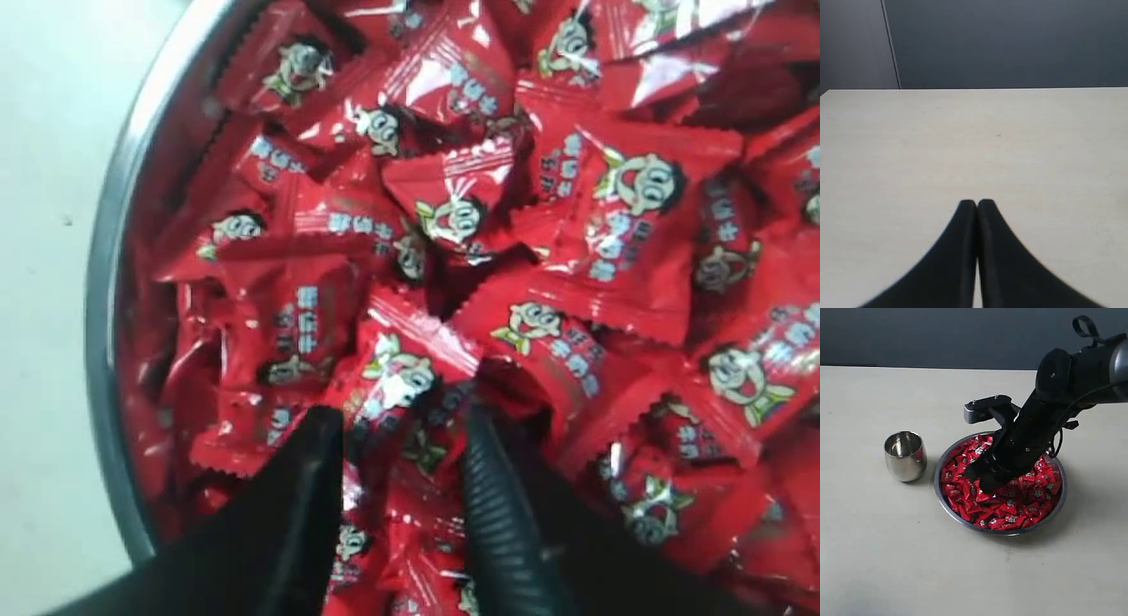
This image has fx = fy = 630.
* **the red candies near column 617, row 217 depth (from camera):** 4.8 in
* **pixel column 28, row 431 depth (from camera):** 8.0 in
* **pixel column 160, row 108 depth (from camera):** 5.6 in
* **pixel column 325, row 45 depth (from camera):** 5.6 in
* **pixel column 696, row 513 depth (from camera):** 5.0 in
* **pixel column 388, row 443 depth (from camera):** 5.1 in
